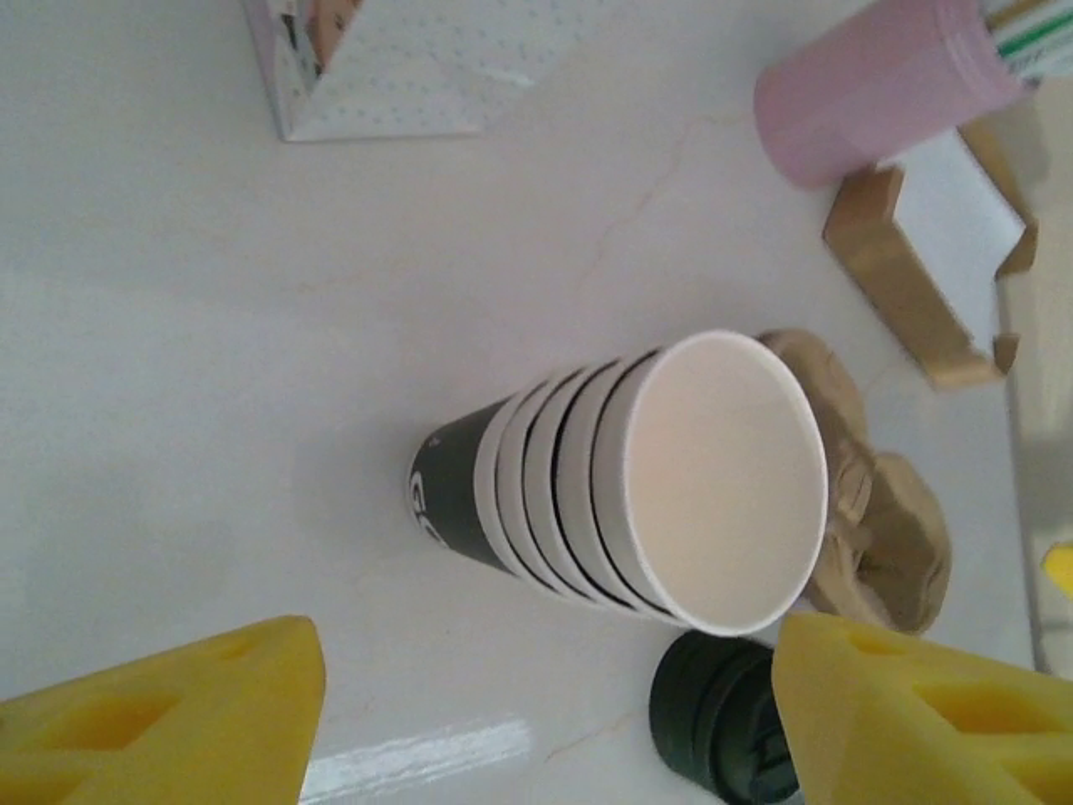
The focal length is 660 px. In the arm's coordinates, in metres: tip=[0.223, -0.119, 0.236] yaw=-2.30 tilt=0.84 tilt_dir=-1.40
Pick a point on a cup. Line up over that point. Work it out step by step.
Cup: pixel (710, 468)
Where the gripper would land: (244, 564)
Error right in the image ~ 0.114 m
Error up in the image ~ 0.033 m
Image right, in the arm's axes = (cos(yaw), sin(yaw)) = (cos(-2.30), sin(-2.30)) = (-0.666, -0.746)
Image up, in the arm's axes = (-sin(yaw), cos(yaw)) = (0.746, -0.666)
Move = error right * image right + error up * image up = 0.114 * (-0.666, -0.746) + 0.033 * (0.746, -0.666) = (-0.051, -0.107) m
Target = tip + move = (0.223, -0.119) + (-0.051, -0.107) = (0.172, -0.226) m
Length of the move = sqrt((-0.051)**2 + (-0.107)**2) = 0.119 m
Lined up before moving (within 0.02 m)? 0.119 >= 0.02, so no
